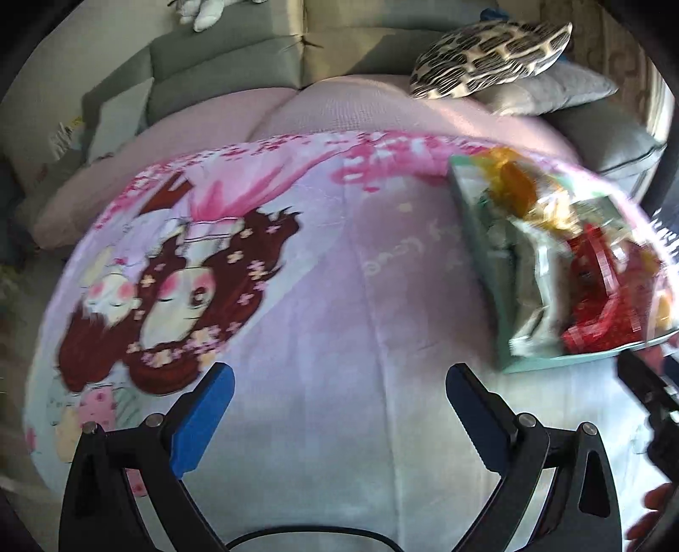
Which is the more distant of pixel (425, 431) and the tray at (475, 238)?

The tray at (475, 238).

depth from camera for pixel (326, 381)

15.9 cm.

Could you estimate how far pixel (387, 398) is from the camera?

14.9 cm.

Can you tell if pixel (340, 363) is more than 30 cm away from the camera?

No.

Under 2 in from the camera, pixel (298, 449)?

No.

